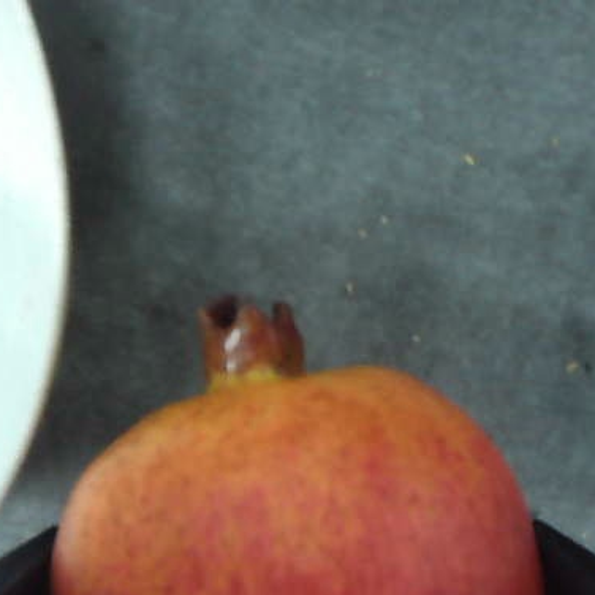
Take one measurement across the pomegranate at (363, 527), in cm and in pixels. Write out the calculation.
Real size ~ 6.4 cm
Endpoints: (59, 527), (532, 527)
Size in pixels = 532 - 59 = 473 px
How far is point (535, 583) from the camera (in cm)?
9.7
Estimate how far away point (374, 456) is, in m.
0.09
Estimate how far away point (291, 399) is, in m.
0.09
